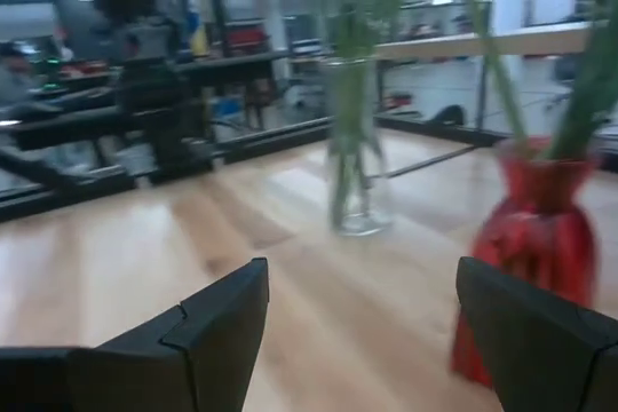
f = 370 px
### Would you need to slide right to line up with the red vase located at 535,263?
(A) Yes
(B) No
A

